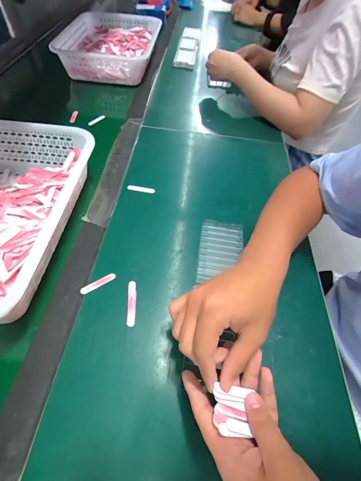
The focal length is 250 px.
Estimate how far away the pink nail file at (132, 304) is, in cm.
35.1
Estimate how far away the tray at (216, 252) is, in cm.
40.6
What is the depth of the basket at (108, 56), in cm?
79.0
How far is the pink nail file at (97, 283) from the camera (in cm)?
36.3
